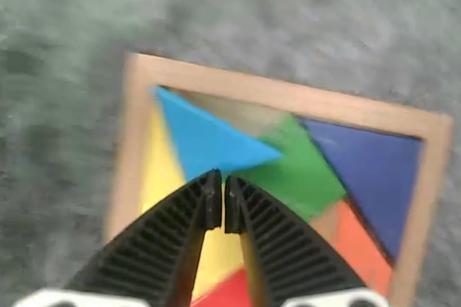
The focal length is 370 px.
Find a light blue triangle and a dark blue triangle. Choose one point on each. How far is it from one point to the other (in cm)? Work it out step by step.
Light blue triangle: pixel (208, 144), depth ≈ 12.9 cm
Dark blue triangle: pixel (374, 163), depth ≈ 14.4 cm
Difference in the image plane ≈ 6.3 cm
Depth difference = 14.4 - 12.9 = 1.5 cm
Total distance = √(difference in the image plane² + depth difference²) = √(6.3² + 1.5²) = 6.5 cm
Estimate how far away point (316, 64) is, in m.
0.144
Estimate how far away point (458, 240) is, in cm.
15.9
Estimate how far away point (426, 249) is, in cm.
15.7
